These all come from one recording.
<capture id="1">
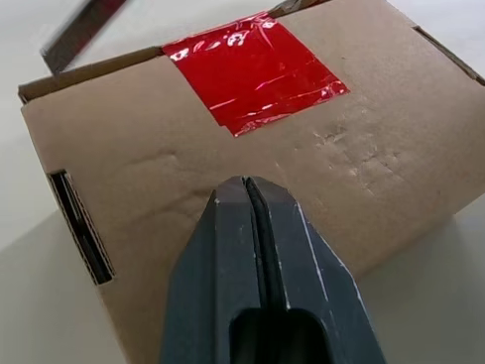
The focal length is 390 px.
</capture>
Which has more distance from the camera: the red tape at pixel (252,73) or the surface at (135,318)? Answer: red tape at pixel (252,73)
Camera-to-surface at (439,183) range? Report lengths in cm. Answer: 11.4
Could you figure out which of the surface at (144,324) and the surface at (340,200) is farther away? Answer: surface at (340,200)
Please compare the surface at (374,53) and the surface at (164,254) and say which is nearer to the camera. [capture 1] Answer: surface at (164,254)
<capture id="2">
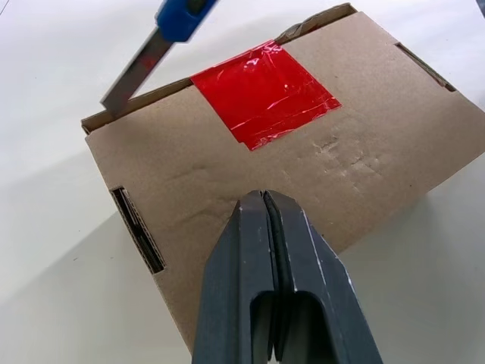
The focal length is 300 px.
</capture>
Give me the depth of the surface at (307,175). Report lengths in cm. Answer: 11.2
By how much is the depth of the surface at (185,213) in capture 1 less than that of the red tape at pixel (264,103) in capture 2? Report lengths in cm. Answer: 2.5
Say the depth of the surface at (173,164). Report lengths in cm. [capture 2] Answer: 11.2
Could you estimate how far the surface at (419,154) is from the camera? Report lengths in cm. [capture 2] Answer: 11.1
